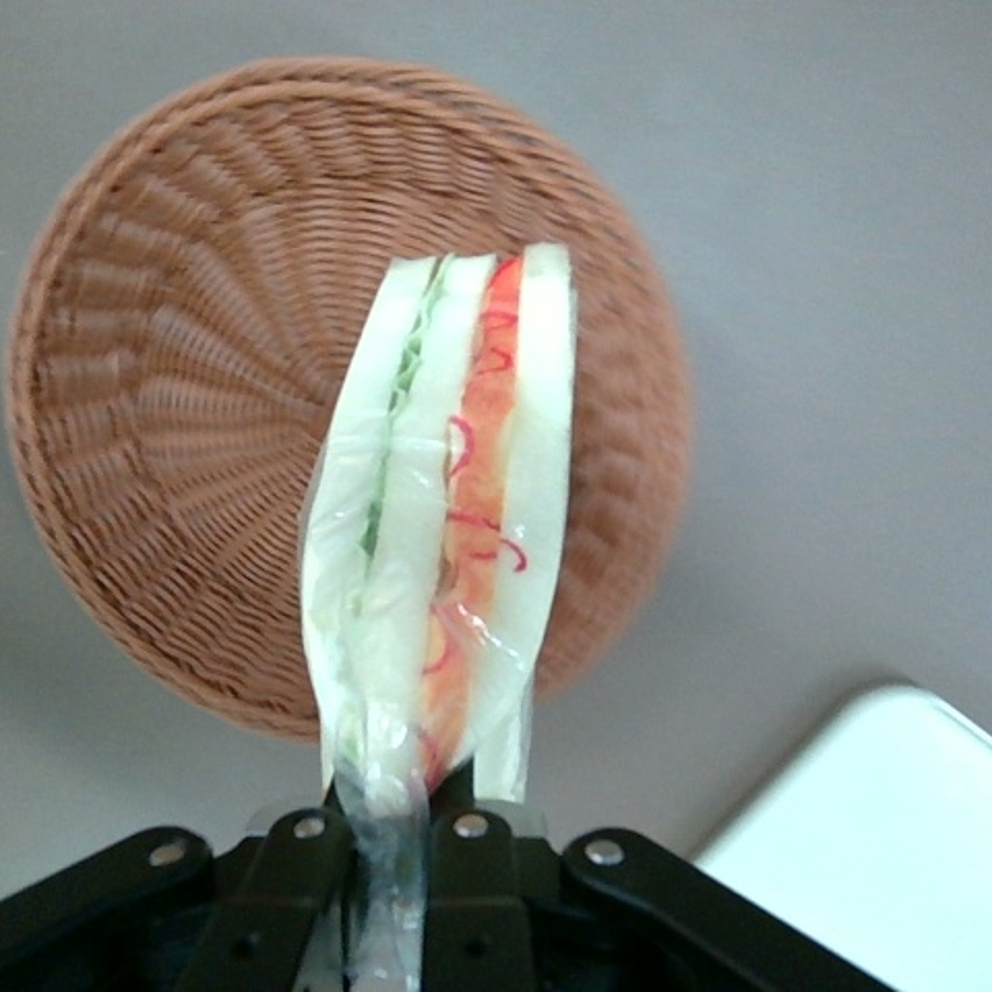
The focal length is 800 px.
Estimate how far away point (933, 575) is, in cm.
38.3
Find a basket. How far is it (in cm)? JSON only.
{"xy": [209, 263], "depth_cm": 36.5}
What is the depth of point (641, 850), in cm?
10.9
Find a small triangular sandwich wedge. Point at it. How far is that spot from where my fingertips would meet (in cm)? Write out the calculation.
Where the fingertips would meet: pixel (415, 763), depth ~ 16.3 cm
Small triangular sandwich wedge: pixel (435, 515), depth ~ 14.7 cm
Ahead = object depth - fingertip depth = 14.7 - 16.3 = -1.6 cm
Right of the fingertips ~ 0.5 cm
Down from the fingertips ~ -5.1 cm
Distance = sqrt(ahead**2 + right**2 + down**2) = sqrt((-1.6)**2 + 0.5**2 + (-5.1)**2) = 5.4 cm
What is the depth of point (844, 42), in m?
0.332
